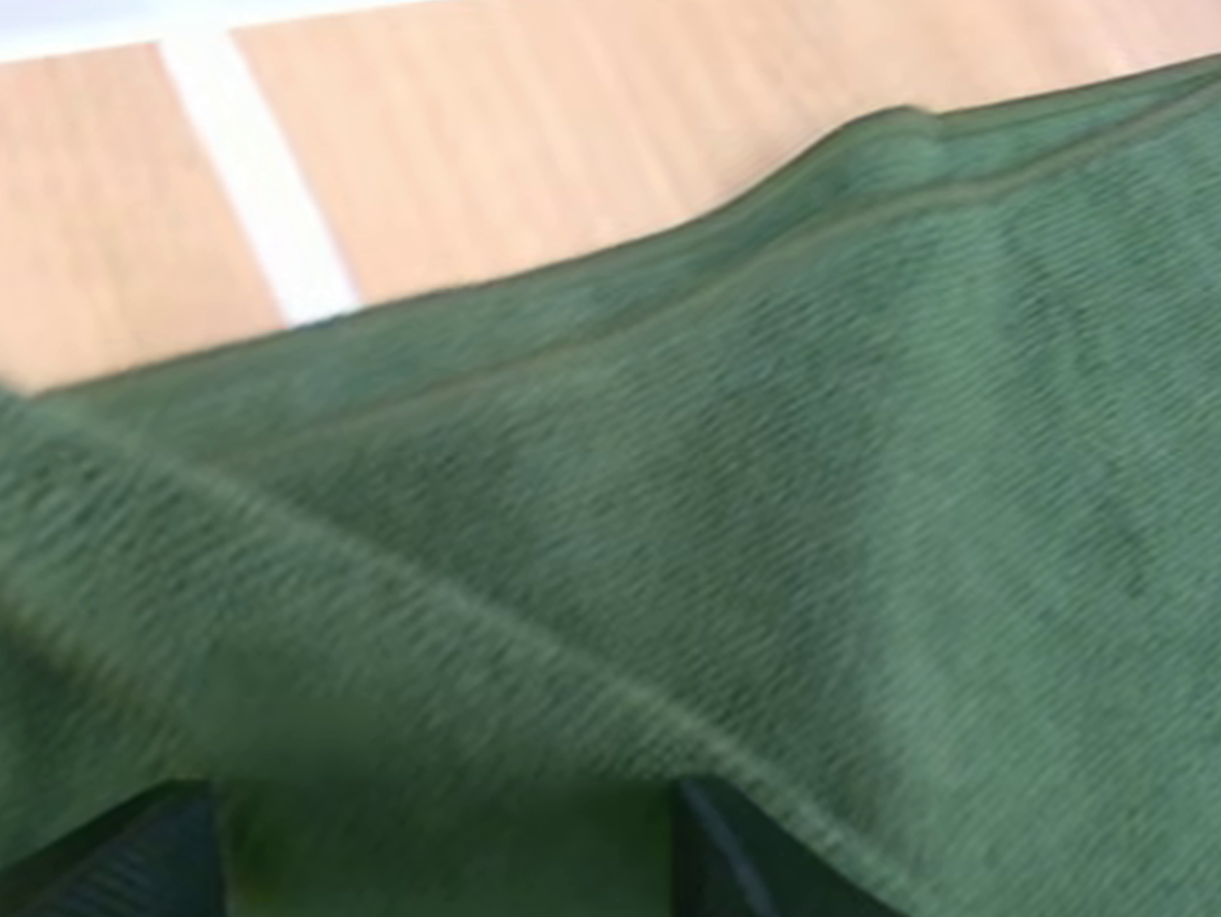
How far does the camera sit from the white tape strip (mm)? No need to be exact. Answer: 163 mm
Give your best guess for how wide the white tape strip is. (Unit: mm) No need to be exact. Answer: 14 mm
